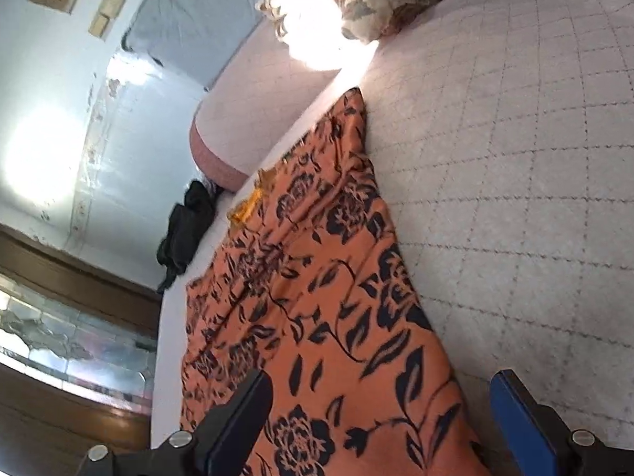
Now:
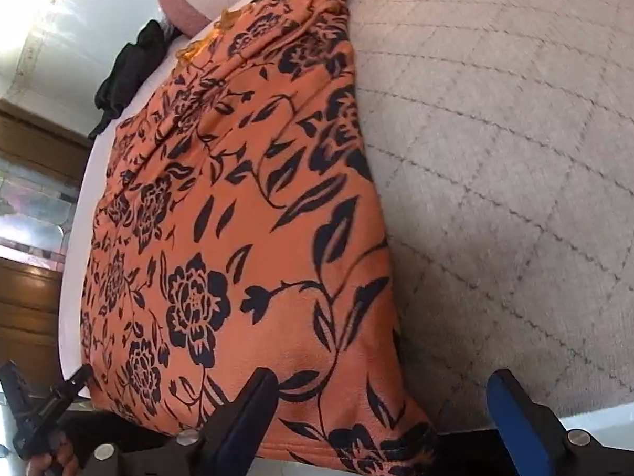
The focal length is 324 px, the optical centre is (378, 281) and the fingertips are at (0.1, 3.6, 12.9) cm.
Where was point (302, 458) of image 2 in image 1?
out of view
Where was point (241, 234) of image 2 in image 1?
[333, 387]
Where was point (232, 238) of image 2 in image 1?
[326, 391]
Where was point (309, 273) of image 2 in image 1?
[397, 412]
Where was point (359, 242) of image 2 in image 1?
[432, 382]
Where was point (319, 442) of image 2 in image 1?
out of view
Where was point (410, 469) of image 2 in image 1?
out of view
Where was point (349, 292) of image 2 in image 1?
[431, 421]
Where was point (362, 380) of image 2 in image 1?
out of view
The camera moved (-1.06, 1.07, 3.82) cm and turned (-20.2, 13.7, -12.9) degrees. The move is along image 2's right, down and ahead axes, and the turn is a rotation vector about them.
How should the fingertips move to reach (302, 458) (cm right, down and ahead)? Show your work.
Match in image 1: out of view, so can't triangulate
Estimated depth ≈ 15.3 cm
Right of the camera ≈ -4.1 cm
Down from the camera ≈ 9.6 cm
From the fingertips = (right, down, depth) - fingertips = (-4.1, 9.6, 15.3) - (0.1, 3.6, 12.9) = (-4.2, 6.0, 2.4) cm
Between the fingers? no
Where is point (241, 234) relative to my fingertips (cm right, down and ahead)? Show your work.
Match in image 1: (333, 387)
Lens distortion: too large to triangulate
Estimated depth ≈ 18.4 cm
Right of the camera ≈ -8.4 cm
Down from the camera ≈ -2.9 cm
From the fingertips = (right, down, depth) - fingertips = (-8.4, -2.9, 18.4) - (0.1, 3.6, 12.9) = (-8.5, -6.5, 5.5) cm
Between the fingers? no
